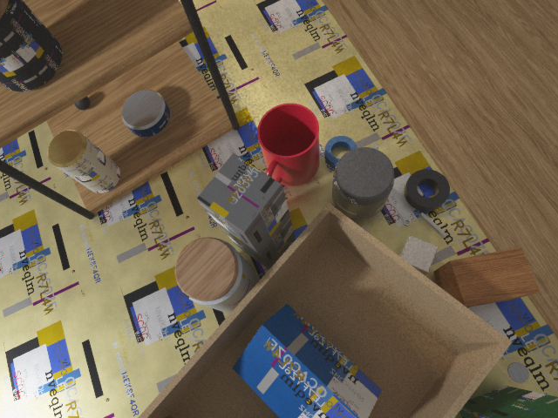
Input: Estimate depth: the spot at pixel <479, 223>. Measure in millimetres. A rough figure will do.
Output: About 1399 millimeters.
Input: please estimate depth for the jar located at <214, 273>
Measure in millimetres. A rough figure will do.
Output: About 494 millimeters.
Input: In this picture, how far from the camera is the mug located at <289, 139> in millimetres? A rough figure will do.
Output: About 709 millimeters.
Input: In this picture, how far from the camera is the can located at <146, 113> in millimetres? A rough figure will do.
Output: About 712 millimeters.
